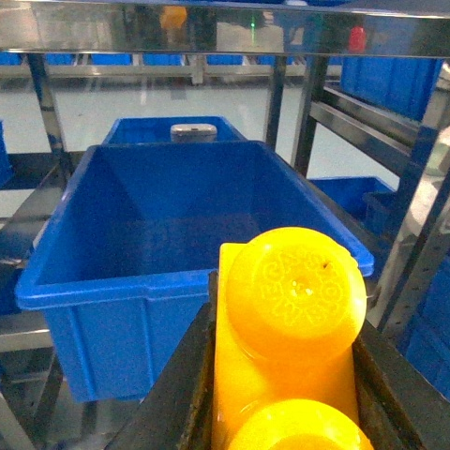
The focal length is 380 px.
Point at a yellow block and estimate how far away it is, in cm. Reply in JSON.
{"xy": [292, 300], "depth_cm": 6.9}
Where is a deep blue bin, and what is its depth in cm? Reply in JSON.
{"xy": [124, 258], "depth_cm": 69.9}
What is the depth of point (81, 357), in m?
0.38
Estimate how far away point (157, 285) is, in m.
0.35
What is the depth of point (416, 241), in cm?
64.6
